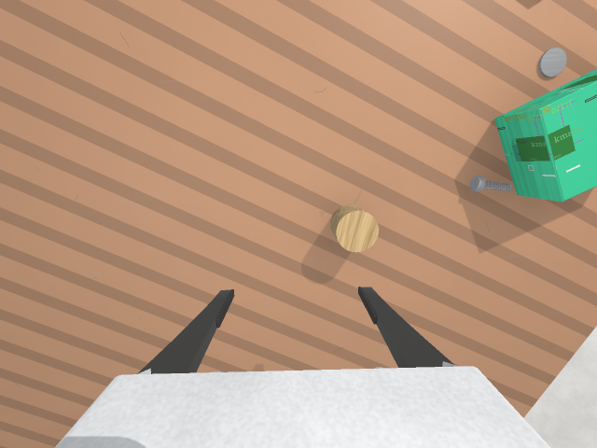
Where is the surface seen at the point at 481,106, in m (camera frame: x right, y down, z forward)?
(0.134, -0.085, 0.196)

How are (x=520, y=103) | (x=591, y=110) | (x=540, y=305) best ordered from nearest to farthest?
(x=591, y=110) → (x=520, y=103) → (x=540, y=305)

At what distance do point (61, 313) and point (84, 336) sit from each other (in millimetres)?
27

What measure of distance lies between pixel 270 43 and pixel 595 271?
320 mm

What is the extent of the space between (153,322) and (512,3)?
357mm

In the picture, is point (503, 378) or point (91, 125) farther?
point (503, 378)

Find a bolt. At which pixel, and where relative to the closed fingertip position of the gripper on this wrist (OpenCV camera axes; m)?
[490,185], offset (0.144, -0.065, 0.056)

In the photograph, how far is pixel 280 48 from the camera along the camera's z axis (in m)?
0.184

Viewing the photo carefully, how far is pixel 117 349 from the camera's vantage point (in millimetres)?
231

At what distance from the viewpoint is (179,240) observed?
0.694 feet

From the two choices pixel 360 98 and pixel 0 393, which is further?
pixel 0 393

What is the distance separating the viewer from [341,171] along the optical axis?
0.668 feet

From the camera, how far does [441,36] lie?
185 mm

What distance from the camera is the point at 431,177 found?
0.678 ft

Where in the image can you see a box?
(553, 141)

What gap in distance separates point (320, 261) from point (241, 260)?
0.210ft

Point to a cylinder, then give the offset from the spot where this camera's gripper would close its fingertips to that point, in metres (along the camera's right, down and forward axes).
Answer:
(354, 228), offset (0.039, -0.033, 0.041)

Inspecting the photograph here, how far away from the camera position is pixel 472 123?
199mm

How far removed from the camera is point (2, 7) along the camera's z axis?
0.173 metres

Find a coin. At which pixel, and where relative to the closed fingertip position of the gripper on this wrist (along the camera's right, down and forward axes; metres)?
[552,63], offset (0.180, -0.149, 0.045)

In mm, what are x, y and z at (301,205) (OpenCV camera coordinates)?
(3, -14, 208)
